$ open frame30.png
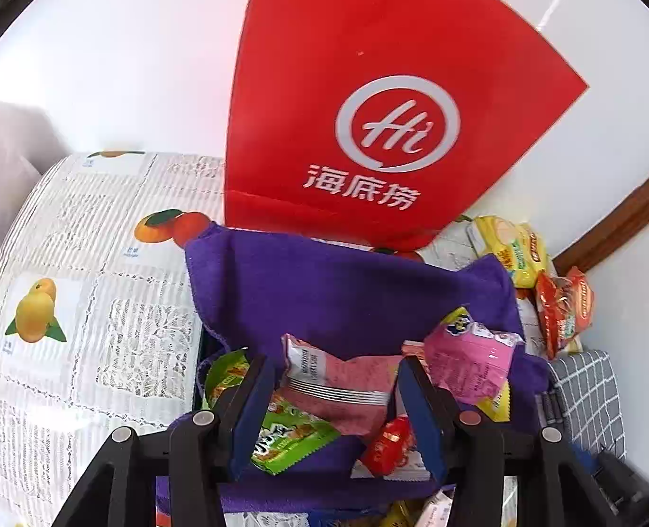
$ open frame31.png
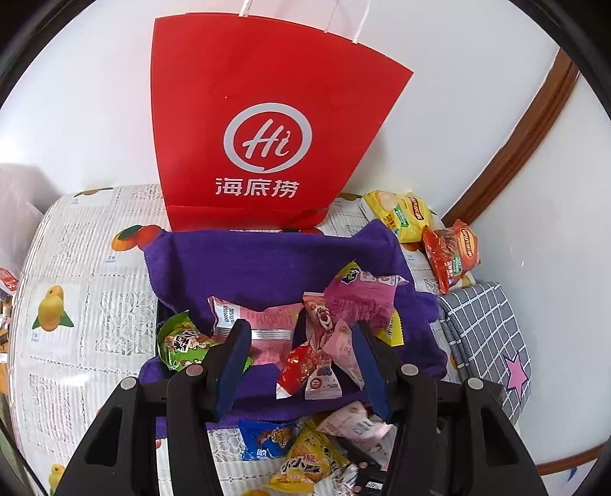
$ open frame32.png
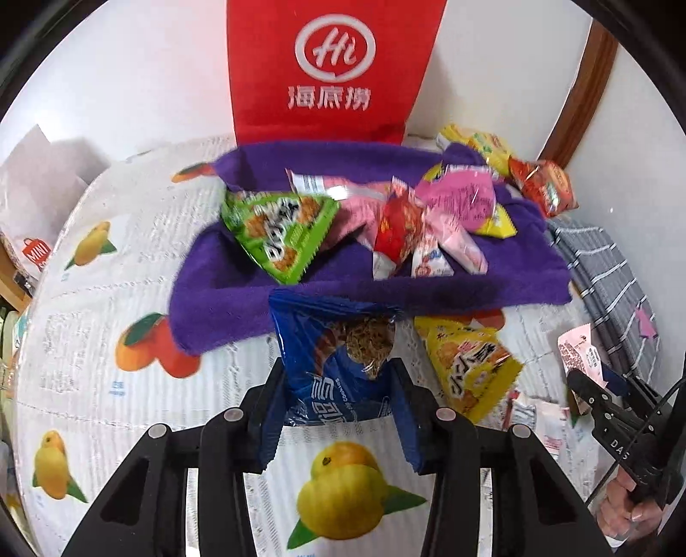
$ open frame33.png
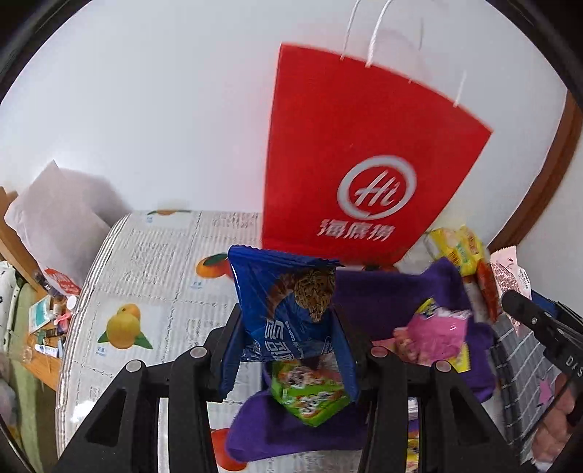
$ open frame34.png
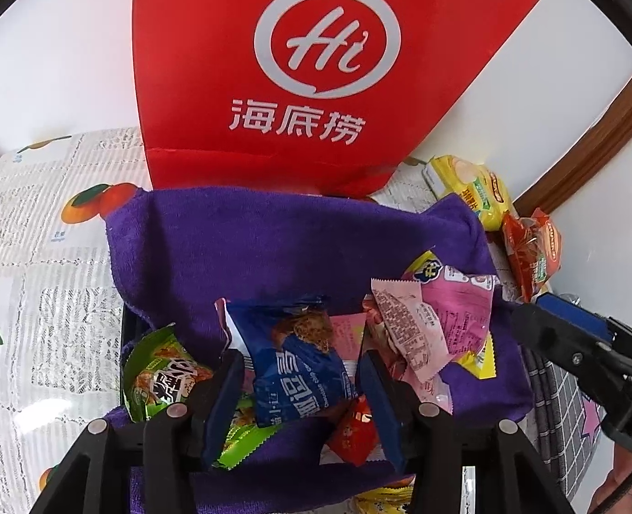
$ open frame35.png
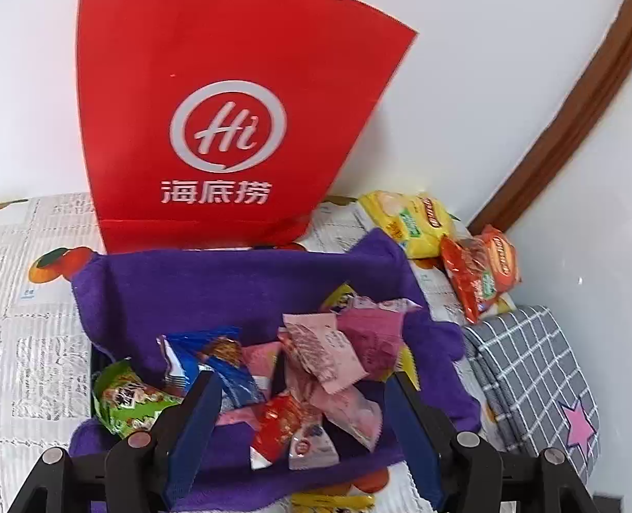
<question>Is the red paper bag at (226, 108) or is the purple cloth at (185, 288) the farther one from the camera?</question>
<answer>the purple cloth</answer>
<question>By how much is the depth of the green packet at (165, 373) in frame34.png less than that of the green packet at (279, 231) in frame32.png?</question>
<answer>2.5 inches</answer>
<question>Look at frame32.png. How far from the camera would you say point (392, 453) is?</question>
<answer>5.5 inches</answer>
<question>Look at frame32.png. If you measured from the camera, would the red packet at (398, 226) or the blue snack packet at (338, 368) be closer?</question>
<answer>the blue snack packet</answer>
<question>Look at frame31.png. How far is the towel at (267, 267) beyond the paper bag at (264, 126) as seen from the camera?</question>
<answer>4.4 inches</answer>
